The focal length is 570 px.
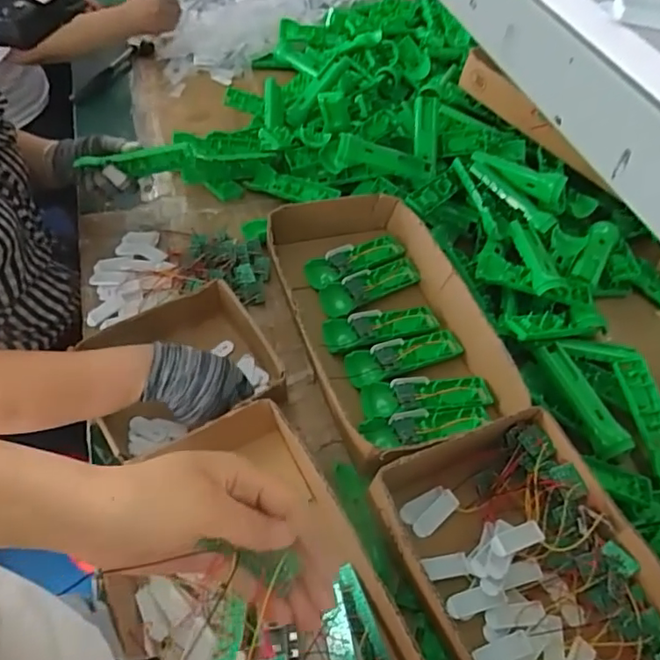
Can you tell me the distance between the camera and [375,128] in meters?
0.977

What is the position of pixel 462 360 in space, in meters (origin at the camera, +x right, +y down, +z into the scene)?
(0.181, 0.041, 0.771)

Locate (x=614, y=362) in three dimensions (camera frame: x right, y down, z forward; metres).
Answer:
(0.389, 0.044, 0.773)

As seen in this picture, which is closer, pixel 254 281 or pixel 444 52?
pixel 254 281

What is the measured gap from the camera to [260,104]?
109.8 centimetres

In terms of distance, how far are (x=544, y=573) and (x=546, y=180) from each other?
0.618 m

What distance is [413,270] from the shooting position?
87.3cm

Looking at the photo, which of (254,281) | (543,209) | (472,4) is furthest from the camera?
(543,209)

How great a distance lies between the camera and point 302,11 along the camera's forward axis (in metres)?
1.384

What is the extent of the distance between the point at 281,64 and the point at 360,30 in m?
0.195

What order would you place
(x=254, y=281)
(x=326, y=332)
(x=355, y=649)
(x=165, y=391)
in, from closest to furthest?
(x=355, y=649) < (x=165, y=391) < (x=326, y=332) < (x=254, y=281)

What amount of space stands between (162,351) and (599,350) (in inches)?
22.94

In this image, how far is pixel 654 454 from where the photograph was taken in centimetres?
70.1

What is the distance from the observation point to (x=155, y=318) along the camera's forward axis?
0.735 meters

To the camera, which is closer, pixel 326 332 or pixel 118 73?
pixel 326 332

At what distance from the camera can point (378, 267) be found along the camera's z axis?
0.857 m

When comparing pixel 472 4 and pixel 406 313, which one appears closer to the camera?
pixel 472 4

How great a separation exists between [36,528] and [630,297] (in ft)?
2.882

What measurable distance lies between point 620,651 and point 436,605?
0.645 feet

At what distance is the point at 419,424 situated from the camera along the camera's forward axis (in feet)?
2.204

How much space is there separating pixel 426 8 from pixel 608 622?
4.382 ft

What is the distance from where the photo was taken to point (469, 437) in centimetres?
61.3

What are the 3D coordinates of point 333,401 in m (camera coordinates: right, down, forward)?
(0.003, 0.080, 0.633)
